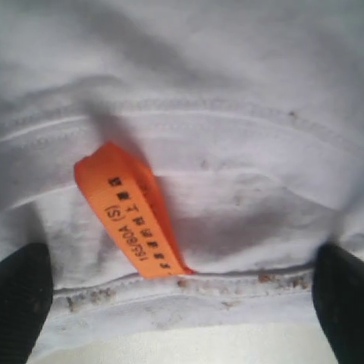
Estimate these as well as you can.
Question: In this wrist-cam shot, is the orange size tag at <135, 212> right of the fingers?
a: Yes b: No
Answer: b

